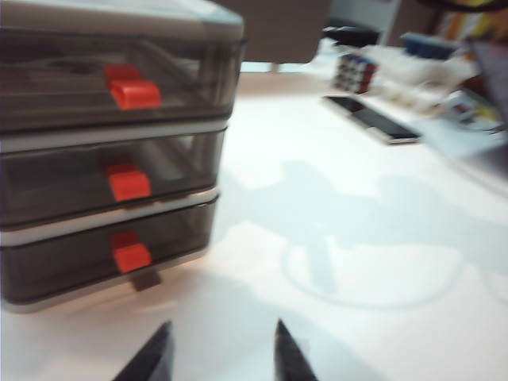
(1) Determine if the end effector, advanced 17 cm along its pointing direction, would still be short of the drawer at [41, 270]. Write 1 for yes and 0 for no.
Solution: 0
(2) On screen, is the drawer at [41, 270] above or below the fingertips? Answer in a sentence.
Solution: In the image, the drawer at [41, 270] is above the fingertips.
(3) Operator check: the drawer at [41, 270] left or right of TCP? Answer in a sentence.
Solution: From the hand's current position, the drawer at [41, 270] is to the left.
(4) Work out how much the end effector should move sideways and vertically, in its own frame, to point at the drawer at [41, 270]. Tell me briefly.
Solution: Move 10.5 cm left and 4.8 cm down.
